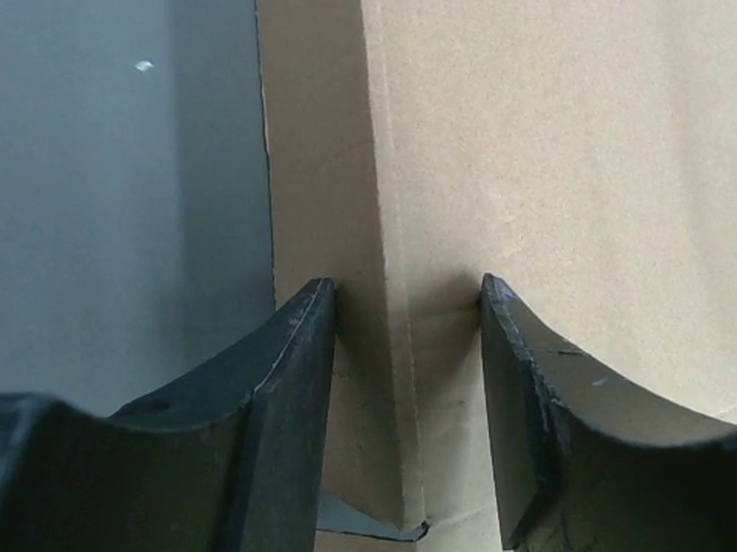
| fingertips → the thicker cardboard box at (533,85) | 69 millimeters |
